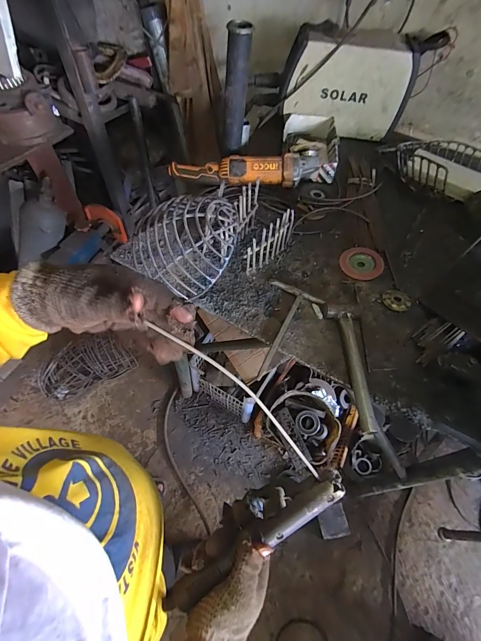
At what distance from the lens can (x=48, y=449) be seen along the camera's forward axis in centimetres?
31.0

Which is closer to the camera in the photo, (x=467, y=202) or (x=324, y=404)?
(x=467, y=202)

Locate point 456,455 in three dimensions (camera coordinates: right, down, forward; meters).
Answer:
(0.457, 0.287, 0.657)

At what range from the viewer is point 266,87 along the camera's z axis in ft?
3.080

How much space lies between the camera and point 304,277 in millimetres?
667

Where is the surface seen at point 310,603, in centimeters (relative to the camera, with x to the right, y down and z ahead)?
(23.7, 95.7, 104.7)

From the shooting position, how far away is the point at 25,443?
290 millimetres

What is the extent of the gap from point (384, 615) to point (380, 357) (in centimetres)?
103.1

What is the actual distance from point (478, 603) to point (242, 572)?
50.63 inches

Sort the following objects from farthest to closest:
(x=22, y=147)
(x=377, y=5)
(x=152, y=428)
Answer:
(x=152, y=428) → (x=22, y=147) → (x=377, y=5)

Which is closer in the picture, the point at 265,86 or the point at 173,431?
the point at 265,86

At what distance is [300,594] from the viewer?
105.5 centimetres

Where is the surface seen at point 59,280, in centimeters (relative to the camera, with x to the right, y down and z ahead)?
(-16.4, -3.7, 28.2)

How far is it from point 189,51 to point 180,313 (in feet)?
3.584

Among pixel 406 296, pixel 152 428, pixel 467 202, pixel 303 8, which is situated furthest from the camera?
pixel 152 428

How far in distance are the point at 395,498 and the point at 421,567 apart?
21.9 cm

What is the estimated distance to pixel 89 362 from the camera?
132.6 centimetres

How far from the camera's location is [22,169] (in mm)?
1300

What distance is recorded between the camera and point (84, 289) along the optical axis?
27.5 cm

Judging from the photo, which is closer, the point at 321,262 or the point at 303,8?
the point at 321,262

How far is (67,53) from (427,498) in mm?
2062

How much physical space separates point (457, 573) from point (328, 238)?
1.271 m

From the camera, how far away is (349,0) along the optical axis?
848 mm
